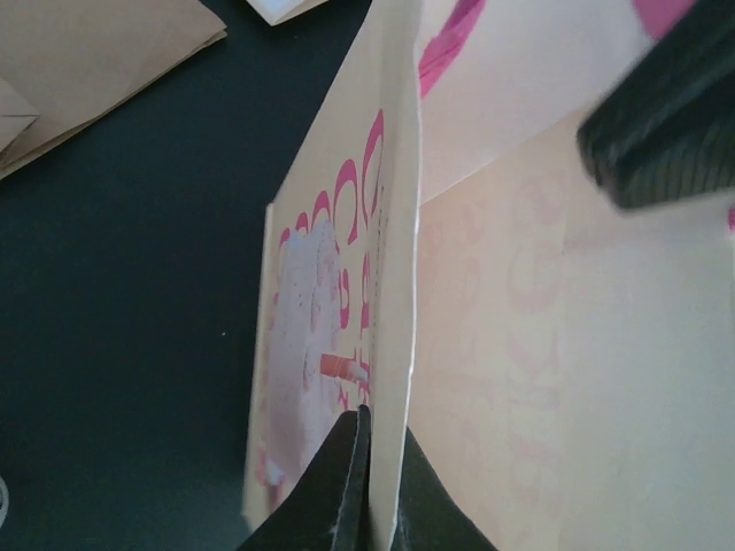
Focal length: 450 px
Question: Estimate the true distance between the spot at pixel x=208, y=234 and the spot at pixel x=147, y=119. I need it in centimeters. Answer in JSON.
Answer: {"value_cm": 12.8}

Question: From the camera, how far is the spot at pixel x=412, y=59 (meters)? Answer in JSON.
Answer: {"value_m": 0.063}

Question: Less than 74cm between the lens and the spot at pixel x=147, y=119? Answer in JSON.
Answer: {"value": true}

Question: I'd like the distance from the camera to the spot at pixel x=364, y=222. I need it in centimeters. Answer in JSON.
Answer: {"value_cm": 8.2}

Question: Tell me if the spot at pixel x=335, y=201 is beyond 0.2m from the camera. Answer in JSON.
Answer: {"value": false}

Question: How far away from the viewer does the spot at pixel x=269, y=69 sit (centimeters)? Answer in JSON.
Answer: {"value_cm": 46.3}

